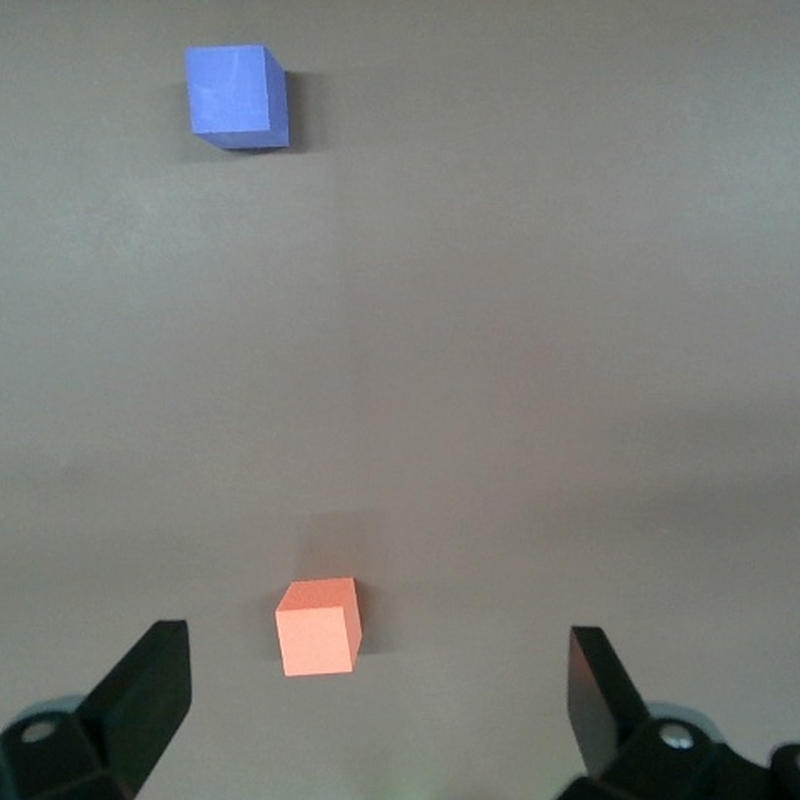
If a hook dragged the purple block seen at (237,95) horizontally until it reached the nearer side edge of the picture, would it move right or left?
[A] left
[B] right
A

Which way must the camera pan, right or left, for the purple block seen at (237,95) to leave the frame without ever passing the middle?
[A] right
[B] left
A

